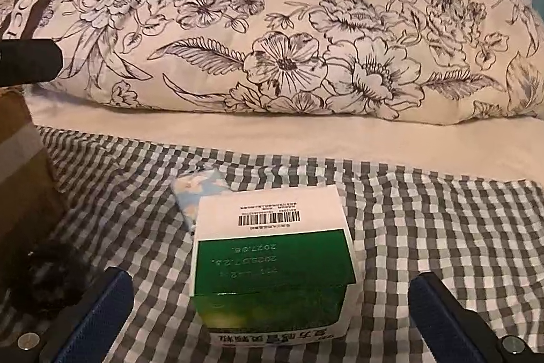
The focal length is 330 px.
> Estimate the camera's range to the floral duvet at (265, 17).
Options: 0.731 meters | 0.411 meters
0.411 meters
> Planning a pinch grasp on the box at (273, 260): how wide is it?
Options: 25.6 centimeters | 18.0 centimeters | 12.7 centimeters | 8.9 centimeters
8.9 centimeters
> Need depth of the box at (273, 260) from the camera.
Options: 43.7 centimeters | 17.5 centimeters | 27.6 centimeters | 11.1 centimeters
17.5 centimeters
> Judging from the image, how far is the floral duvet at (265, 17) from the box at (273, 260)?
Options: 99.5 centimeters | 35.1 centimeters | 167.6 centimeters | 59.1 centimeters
35.1 centimeters
